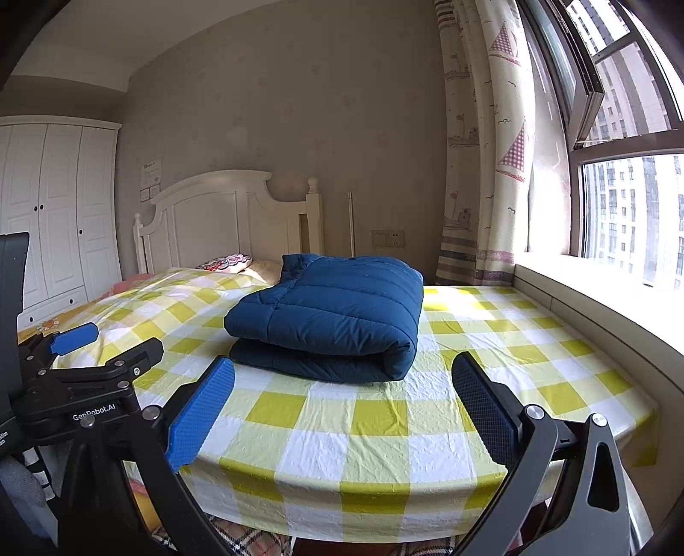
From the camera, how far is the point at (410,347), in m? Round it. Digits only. 0.27
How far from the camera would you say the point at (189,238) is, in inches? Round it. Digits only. 60
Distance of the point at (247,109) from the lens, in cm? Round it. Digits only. 131
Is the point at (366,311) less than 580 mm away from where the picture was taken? Yes.
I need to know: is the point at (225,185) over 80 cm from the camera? Yes.
